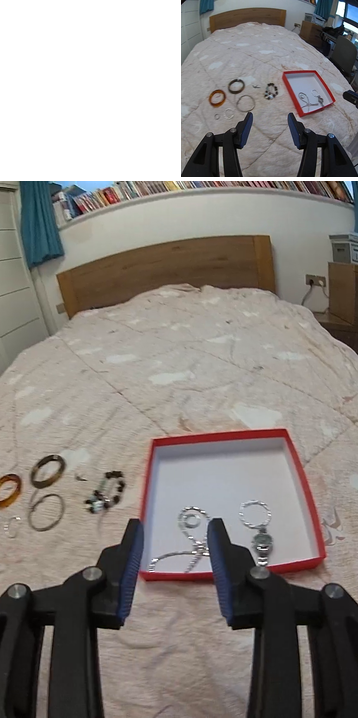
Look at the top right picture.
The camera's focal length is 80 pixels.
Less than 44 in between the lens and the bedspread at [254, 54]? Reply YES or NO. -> YES.
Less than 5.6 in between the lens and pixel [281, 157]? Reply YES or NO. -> NO.
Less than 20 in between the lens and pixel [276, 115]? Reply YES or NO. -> YES.
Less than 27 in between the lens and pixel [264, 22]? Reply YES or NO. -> NO.
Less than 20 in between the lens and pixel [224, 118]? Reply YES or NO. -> YES.
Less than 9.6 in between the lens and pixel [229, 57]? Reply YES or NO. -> NO.
